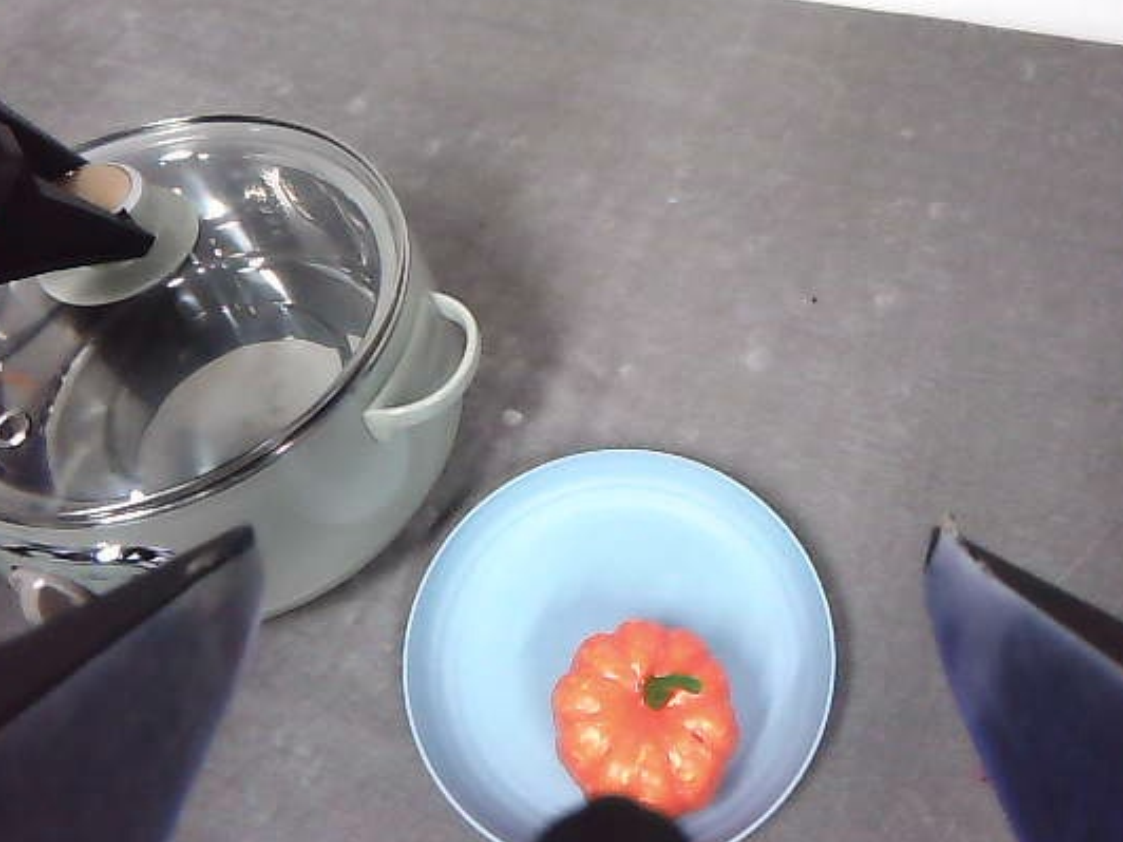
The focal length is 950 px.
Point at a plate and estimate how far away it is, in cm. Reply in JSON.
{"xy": [541, 583], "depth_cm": 48.0}
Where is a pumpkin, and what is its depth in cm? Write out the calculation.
Position in the image: (646, 714)
Opposite edges: (556, 690), (737, 738)
Apparent size = sqrt((737 - 556)^2 + (738 - 690)^2) = 187 px
Real size ≈ 7.7 cm
Depth = focal length * real size / apparent size = 950 * 7.7 / 187 = 39.1 cm
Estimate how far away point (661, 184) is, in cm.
63.7
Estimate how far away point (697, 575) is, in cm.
47.7
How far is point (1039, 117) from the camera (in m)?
0.646
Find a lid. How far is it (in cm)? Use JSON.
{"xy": [264, 351], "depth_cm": 54.4}
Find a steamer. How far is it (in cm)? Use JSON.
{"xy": [362, 477], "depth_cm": 42.7}
